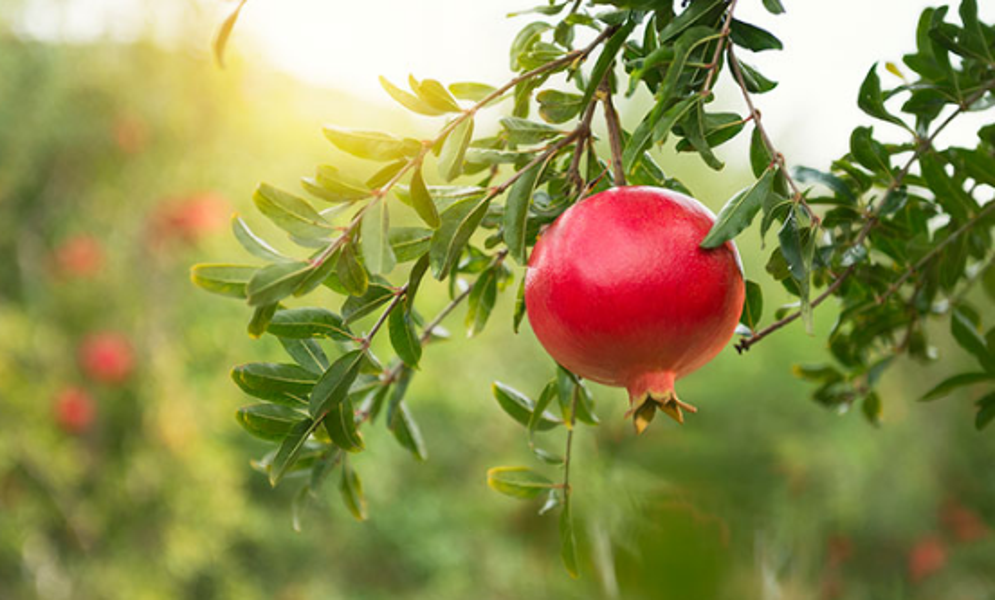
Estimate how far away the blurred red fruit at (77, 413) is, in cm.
291.2
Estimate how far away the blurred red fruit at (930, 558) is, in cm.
328.5
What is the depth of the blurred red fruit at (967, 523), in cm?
326.4
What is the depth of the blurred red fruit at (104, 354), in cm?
295.9
